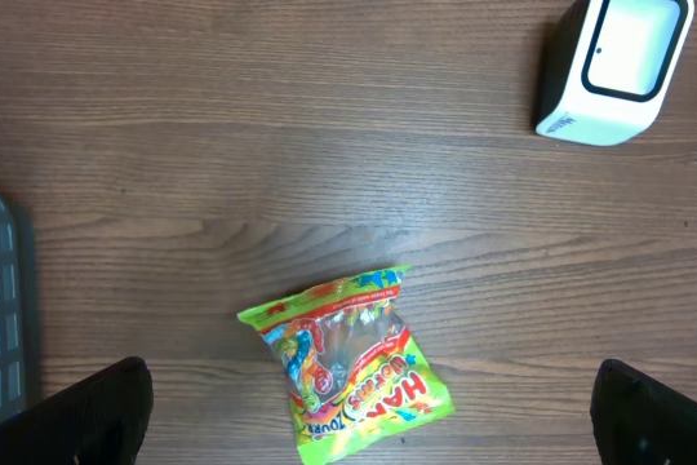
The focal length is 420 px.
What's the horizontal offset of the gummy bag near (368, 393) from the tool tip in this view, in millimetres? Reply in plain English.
About 2 mm right, I think.

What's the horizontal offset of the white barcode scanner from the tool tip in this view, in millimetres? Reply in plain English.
About 203 mm right, I think.

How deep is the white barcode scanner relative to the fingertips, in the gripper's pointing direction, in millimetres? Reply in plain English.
Approximately 302 mm.

